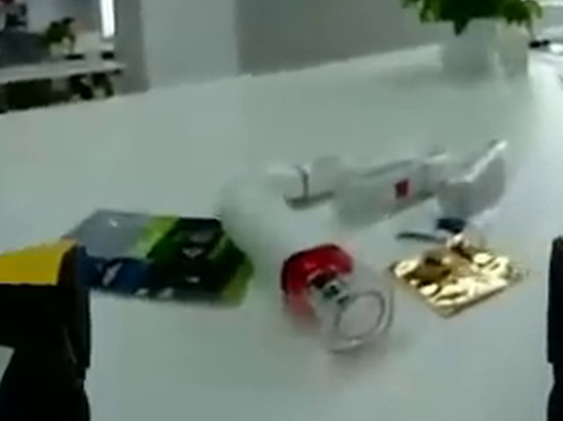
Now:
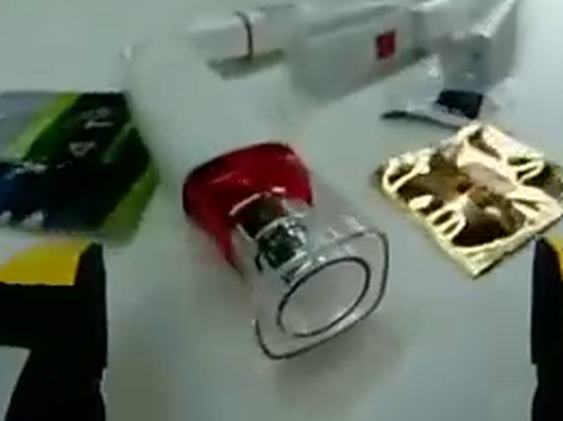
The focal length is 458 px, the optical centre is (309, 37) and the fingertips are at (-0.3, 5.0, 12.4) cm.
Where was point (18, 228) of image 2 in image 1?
[148, 298]
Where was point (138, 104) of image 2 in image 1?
[237, 223]
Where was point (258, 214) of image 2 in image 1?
[323, 278]
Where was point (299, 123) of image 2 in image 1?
[345, 236]
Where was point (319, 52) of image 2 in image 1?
[357, 192]
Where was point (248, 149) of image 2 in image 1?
[318, 243]
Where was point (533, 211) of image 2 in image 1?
[489, 286]
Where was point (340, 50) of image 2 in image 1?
[370, 193]
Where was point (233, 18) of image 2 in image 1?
[292, 169]
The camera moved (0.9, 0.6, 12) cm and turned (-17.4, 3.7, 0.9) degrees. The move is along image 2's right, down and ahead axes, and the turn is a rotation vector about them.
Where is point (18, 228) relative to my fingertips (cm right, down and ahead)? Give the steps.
Same point in image 1: (148, 298)
Lens distortion: too large to triangulate
Estimated depth ≈ 14.6 cm
Right of the camera ≈ -11.8 cm
Down from the camera ≈ 7.7 cm
Offset = (right, down, depth) - fingertips = (-11.8, 7.7, 14.6) - (-0.3, 5.0, 12.4) = (-11.5, 2.7, 2.2) cm
Between the fingers? no
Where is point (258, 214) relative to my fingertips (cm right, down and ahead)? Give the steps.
Same point in image 1: (323, 278)
Lens distortion: too large to triangulate
Estimated depth ≈ 11.6 cm
Right of the camera ≈ -1.4 cm
Down from the camera ≈ 4.7 cm
Offset = (right, down, depth) - fingertips = (-1.4, 4.7, 11.6) - (-0.3, 5.0, 12.4) = (-1.1, -0.3, -0.8) cm
Between the fingers? yes
